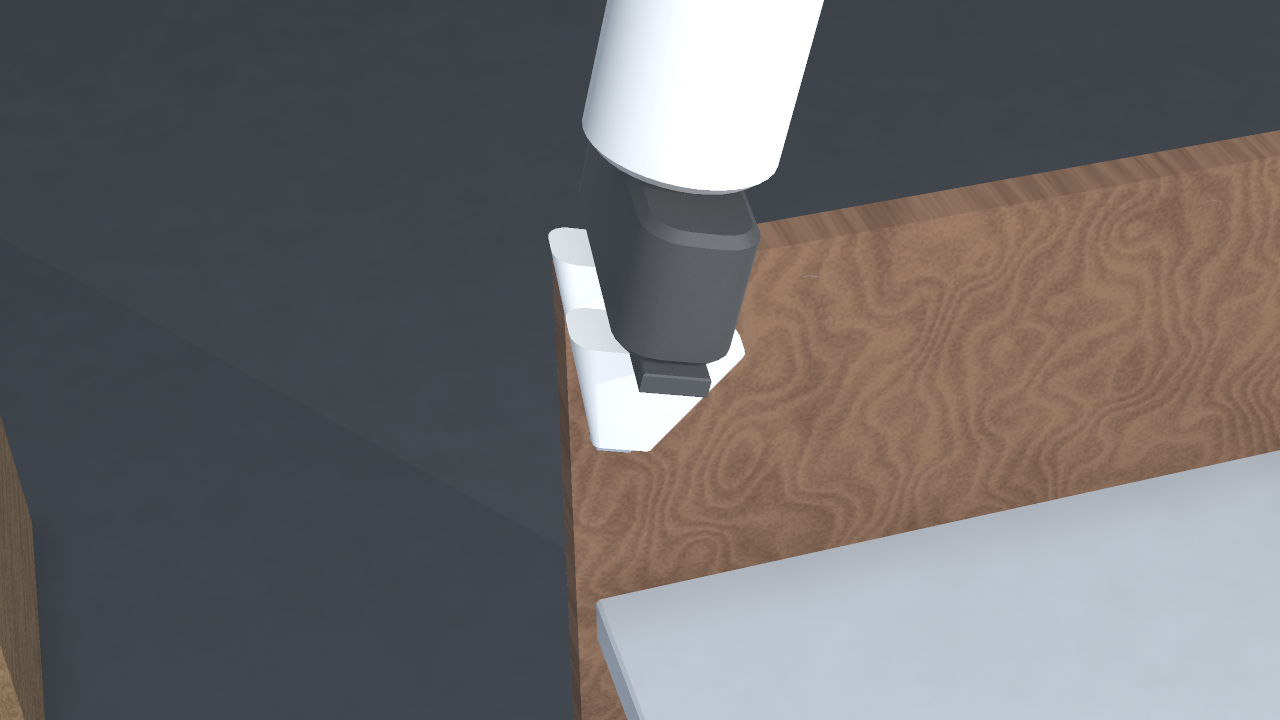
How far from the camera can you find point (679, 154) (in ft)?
1.576

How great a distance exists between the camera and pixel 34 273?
2477mm

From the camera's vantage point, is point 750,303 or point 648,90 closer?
point 648,90

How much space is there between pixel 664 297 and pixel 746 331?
403mm

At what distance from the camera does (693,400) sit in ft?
1.725

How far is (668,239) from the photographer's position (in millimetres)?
472

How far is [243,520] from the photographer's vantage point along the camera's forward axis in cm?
211.8

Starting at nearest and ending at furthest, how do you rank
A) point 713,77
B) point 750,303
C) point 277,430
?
point 713,77 < point 750,303 < point 277,430

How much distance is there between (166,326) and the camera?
2.389 m

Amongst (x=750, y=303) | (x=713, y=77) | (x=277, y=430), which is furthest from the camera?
(x=277, y=430)

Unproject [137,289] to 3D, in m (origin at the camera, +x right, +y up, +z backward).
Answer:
(-0.648, 0.091, -2.449)

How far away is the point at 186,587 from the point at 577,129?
986 millimetres

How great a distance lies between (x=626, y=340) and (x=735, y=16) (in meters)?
0.088

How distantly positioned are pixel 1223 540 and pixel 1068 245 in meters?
0.200

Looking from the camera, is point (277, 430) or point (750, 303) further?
point (277, 430)

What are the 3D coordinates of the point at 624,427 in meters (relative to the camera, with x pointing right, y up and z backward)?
(-0.004, -0.019, -0.534)

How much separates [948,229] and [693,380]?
1.351 feet

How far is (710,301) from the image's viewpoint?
48.2 centimetres

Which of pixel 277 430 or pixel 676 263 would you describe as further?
pixel 277 430

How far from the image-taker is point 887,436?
95.1 cm

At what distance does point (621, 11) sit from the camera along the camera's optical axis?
0.474 m

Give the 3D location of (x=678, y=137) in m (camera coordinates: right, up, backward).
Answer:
(0.010, 0.056, -0.478)
